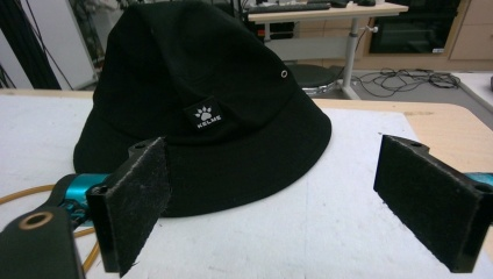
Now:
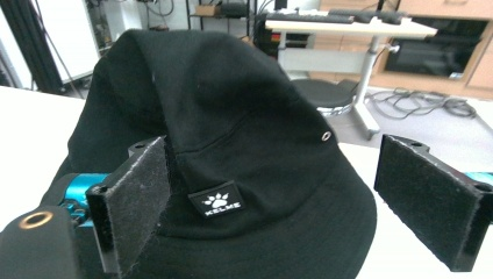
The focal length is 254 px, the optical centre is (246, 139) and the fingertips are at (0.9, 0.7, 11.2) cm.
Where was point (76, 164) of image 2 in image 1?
[101, 109]
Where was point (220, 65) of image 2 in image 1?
[197, 22]
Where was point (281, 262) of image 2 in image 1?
[256, 159]
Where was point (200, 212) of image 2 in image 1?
[193, 124]
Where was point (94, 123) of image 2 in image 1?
[112, 78]
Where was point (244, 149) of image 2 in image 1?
[223, 84]
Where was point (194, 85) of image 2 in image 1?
[180, 36]
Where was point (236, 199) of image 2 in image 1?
[217, 112]
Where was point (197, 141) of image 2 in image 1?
[187, 75]
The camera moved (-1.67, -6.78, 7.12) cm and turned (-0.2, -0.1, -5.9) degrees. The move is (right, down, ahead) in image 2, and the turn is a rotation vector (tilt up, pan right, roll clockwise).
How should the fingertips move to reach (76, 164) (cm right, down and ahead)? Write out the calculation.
In image 1: (101, 109)
Lens distortion: small
Corrected for the turn = (101, 109) rotated by (0.2, 0.1, 5.9) degrees = (105, 93)
Shift in y = 93 − 164 = -71 px
Pixels from centre = 93 − 139 = -46 px
Depth = (focal length × move down − pixels from centre × move ahead) / shift = (254 × (-6.78) − (-46) × 7.12) / (-71) = (-1722.12 − (-327.52)) / (-71) = -1394.6 / (-71) = 19.6 cm
Right of the camera ≈ -13.3 cm
Down from the camera ≈ 2.0 cm
Offset = (right, down, depth) − fingertips = (-13.3, 2.0, 19.6) − (0.9, 0.7, 11.2) = (-14.2, 1.3, 8.4) cm
Would closing now pinch that exact spot? no
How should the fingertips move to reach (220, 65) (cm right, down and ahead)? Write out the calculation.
In image 1: (197, 22)
Lens distortion: small
Corrected for the turn = (197, 22) rotated by (0.2, 0.1, 5.9) degrees = (210, 17)
Shift in y = 17 − 65 = -48 px
Pixels from centre = 17 − 139 = -122 px
Depth = (focal length × move down − pixels from centre × move ahead) / shift = (254 × (-6.78) − (-122) × 7.12) / (-48) = (-1722.12 − (-868.64)) / (-48) = -853.48 / (-48) = 17.8 cm
Right of the camera = (x − centre x) × depth / focal length = (220 − 246) × 17.8 / 254 = -1.8 cm
Down from the camera = (y − centre y) × depth / focal length = (65 − 139) × 17.8 / 254 = -5.2 cm
Offset = (right, down, depth) − fingertips = (-1.8, -5.2, 17.8) − (0.9, 0.7, 11.2) = (-2.7, -5.9, 6.6) cm
Would closing now pinch that exact spot? no
